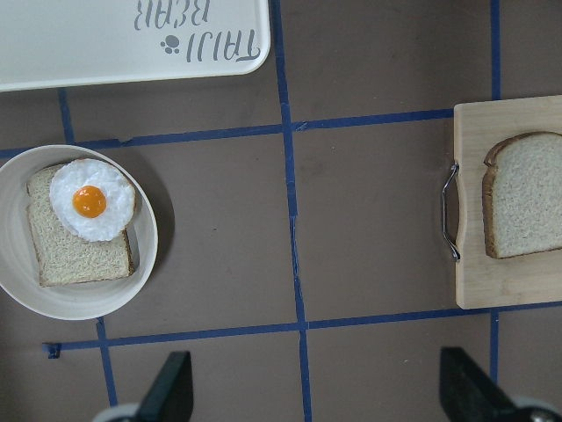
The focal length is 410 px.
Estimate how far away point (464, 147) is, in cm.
45.2
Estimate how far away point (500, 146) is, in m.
0.442
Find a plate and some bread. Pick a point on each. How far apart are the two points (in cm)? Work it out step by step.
Plate: pixel (84, 301), depth ~ 47.8 cm
Bread: pixel (522, 182), depth ~ 44.8 cm
Gap across the image ~ 51.4 cm
Depth gap = 47.8 - 44.8 = 3.0 cm
Straight-line distance = sqrt(gap across the image**2 + depth gap**2) = sqrt(51.4**2 + 3.0**2) = 51.5 cm
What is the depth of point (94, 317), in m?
0.468
